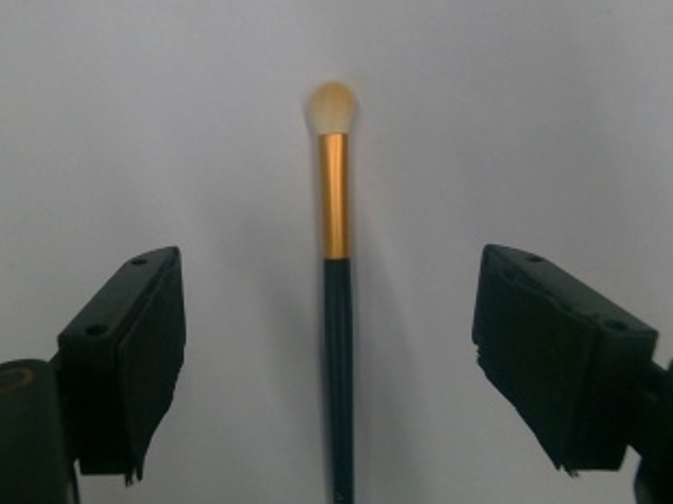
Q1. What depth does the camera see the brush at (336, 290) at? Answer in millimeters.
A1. 134 mm

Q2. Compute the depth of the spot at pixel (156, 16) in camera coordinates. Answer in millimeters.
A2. 126 mm

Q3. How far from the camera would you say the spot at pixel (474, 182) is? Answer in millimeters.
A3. 139 mm

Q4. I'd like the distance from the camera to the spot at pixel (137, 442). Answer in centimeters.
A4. 6.8 cm

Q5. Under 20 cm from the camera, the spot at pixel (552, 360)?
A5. yep

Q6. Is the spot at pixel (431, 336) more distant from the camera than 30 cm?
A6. nope

